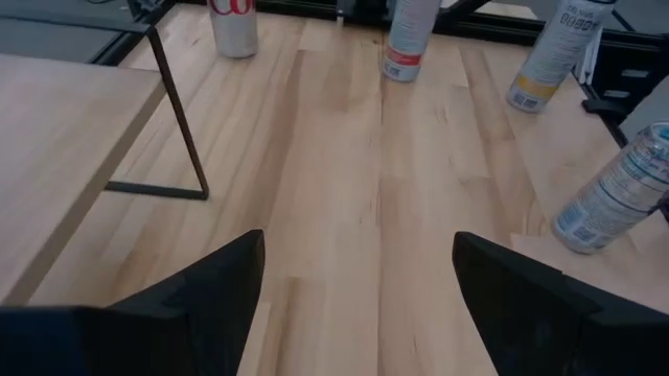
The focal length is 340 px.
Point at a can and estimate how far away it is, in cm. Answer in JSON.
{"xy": [575, 24], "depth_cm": 40.0}
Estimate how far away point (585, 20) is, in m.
0.393
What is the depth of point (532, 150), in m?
0.448
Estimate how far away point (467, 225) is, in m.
0.363
